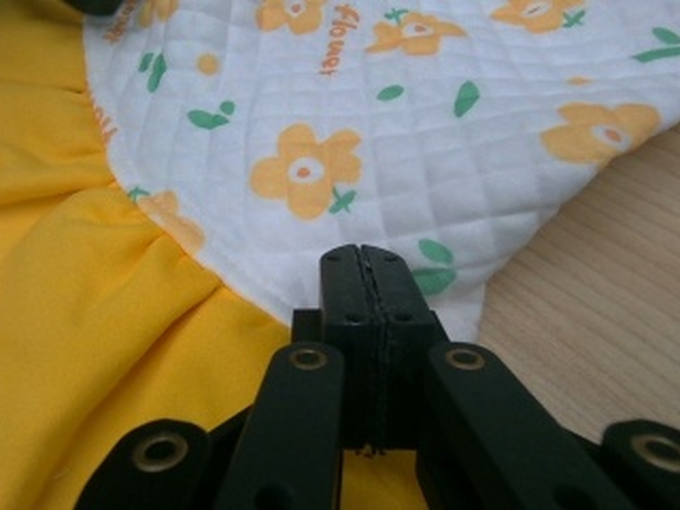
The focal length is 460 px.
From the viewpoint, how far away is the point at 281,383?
6.3 cm

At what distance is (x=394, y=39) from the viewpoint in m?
0.142

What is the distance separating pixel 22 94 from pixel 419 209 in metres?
0.132

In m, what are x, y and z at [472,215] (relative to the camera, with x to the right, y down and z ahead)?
(0.026, -0.008, 0.092)

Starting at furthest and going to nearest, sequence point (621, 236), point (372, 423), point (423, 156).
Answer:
point (621, 236) > point (423, 156) > point (372, 423)

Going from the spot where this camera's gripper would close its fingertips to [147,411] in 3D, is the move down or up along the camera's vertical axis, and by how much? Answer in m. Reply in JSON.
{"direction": "down", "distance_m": 0.023}

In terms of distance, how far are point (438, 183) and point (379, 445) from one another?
5.1 cm

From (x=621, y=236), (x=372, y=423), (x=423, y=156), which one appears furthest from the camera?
(x=621, y=236)

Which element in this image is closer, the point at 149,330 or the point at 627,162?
the point at 149,330

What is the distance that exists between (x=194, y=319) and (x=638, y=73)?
0.436ft

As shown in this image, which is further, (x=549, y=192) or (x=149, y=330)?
(x=549, y=192)

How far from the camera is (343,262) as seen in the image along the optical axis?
0.289 feet

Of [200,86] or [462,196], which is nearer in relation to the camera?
[462,196]

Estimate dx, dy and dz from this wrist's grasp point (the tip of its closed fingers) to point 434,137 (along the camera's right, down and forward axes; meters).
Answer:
(0.021, -0.037, 0.007)

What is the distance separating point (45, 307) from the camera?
90mm

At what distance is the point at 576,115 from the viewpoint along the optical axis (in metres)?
0.119

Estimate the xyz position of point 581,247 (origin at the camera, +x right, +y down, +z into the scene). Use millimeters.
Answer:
(62, -2, 121)

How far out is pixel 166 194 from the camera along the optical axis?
0.343ft

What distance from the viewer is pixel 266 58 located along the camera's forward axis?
0.143 meters

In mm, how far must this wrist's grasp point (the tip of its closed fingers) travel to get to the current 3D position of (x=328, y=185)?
27

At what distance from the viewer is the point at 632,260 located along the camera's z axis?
4.68 inches

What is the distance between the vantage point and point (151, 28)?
153mm

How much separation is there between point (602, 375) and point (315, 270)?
0.228ft

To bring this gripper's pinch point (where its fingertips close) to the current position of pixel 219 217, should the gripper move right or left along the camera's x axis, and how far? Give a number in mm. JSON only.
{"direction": "left", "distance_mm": 29}

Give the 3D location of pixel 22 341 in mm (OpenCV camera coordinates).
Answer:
(-63, 17, 87)

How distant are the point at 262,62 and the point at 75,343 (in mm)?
98

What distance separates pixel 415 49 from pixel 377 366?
0.102 metres
